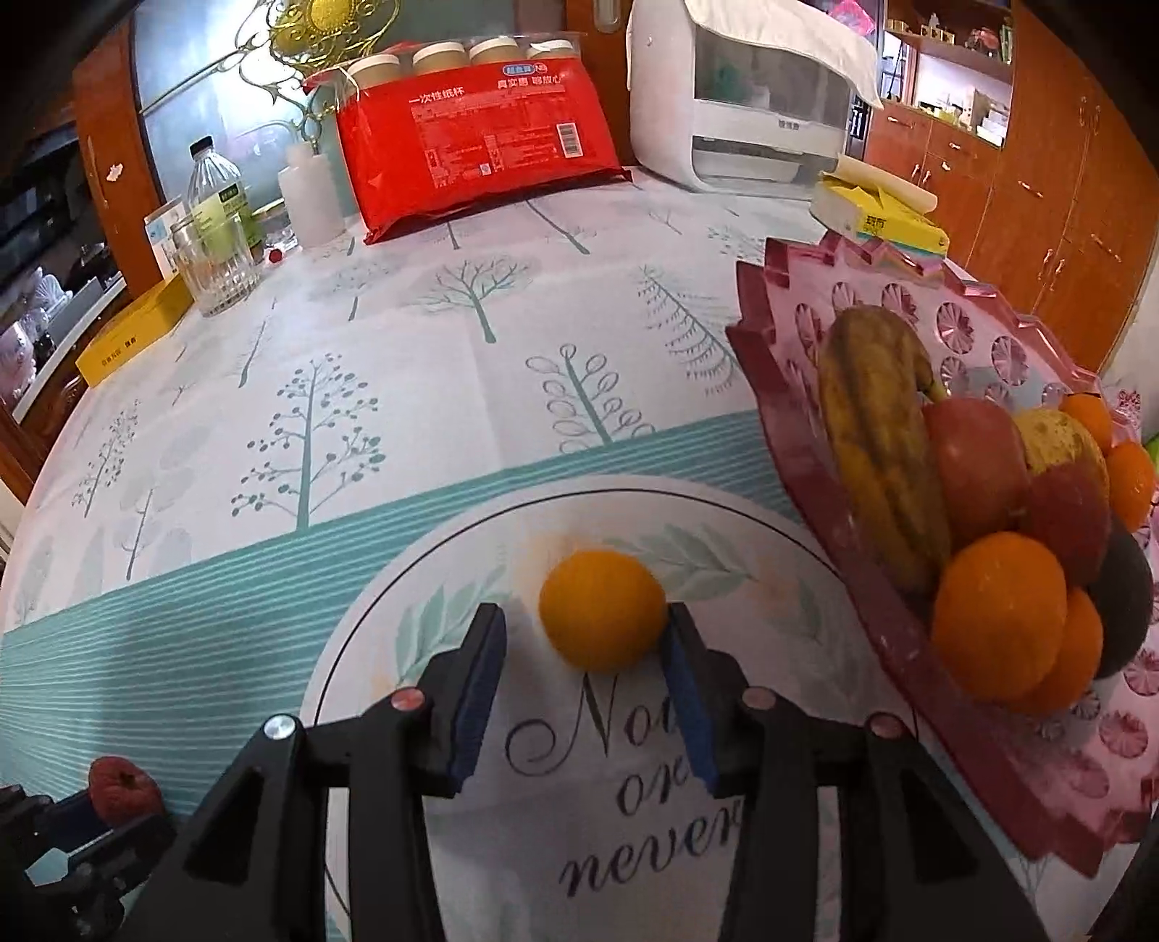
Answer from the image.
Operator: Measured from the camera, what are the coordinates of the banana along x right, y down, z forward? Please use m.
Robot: (0.075, -0.016, 0.093)
